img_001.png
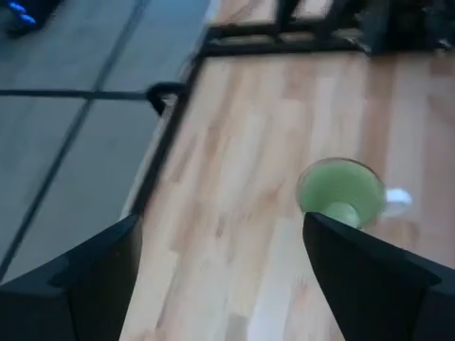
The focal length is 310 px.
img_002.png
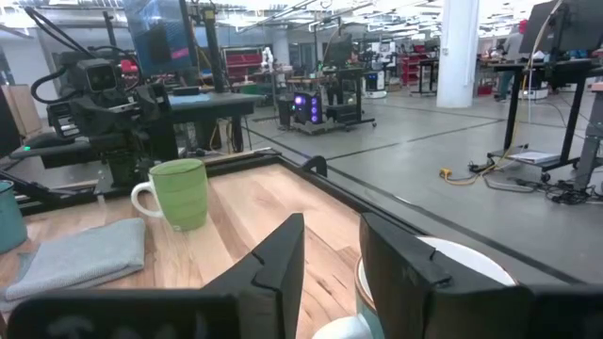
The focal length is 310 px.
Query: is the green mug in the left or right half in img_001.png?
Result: Right.
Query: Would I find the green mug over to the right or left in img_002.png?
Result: Left.
